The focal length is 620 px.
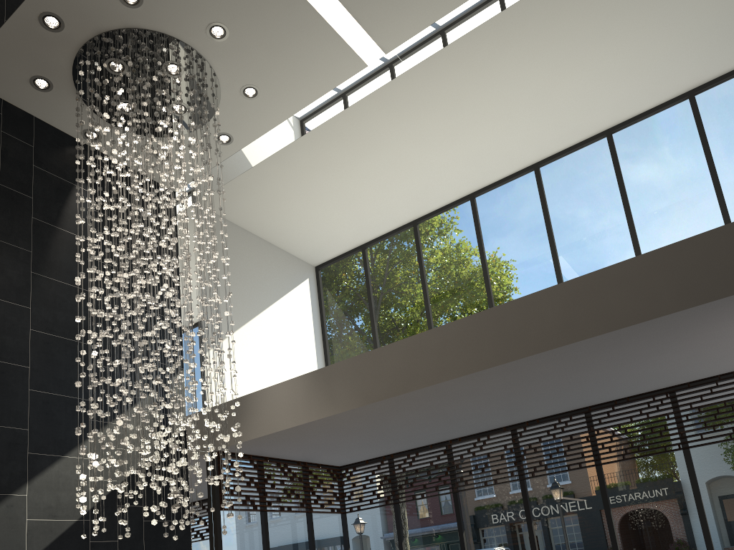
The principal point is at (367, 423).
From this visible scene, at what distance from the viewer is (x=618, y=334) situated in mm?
4608

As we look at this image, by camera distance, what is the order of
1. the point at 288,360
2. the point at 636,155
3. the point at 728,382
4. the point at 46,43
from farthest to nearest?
1. the point at 288,360
2. the point at 636,155
3. the point at 728,382
4. the point at 46,43

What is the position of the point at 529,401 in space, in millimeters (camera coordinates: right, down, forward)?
(1643, -222, 6253)

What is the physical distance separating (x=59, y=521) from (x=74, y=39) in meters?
4.09

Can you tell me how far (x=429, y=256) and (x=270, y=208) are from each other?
2164 mm

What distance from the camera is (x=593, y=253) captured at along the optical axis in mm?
7043

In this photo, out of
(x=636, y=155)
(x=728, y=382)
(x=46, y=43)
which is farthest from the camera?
(x=636, y=155)

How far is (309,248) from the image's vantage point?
29.2ft

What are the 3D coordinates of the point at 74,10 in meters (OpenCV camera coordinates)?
(-2.36, -3.33, 4.97)

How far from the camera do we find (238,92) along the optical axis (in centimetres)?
598

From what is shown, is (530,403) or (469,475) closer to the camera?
(530,403)

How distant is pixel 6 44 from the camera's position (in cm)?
519

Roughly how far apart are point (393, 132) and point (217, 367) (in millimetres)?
3541

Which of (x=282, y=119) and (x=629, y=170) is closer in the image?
(x=282, y=119)

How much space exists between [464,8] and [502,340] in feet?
9.73

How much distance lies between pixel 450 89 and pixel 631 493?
4543 millimetres

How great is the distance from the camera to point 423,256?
8.36m

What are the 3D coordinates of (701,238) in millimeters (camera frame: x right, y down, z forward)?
(2307, -1274, 4263)

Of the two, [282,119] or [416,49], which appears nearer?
[416,49]

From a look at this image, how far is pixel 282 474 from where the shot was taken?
773 centimetres

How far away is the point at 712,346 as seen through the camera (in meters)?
5.15

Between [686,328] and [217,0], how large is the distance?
455cm

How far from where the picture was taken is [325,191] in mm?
7657
